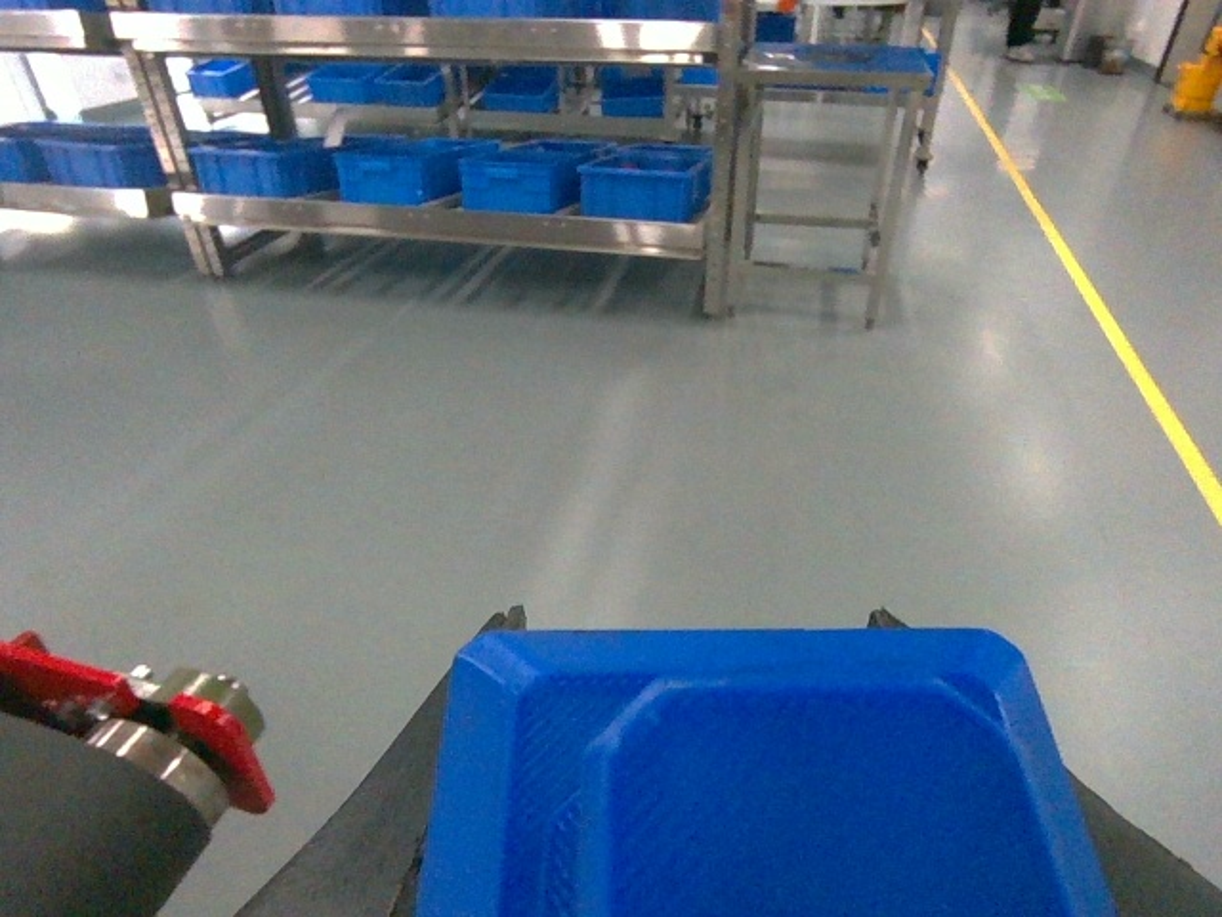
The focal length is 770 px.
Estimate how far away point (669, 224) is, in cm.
236.9
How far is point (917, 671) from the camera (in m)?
0.064
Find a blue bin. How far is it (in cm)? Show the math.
Position in the image: (697, 772)
Opposite edges: (438, 773), (1066, 773)
Apparent size = 1066 − 438 = 628 px
True size ≈ 5.1 cm
Depth = focal length × true size ÷ apparent size = 770 × 5.1 ÷ 628 = 6.3 cm
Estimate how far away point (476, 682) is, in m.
0.067
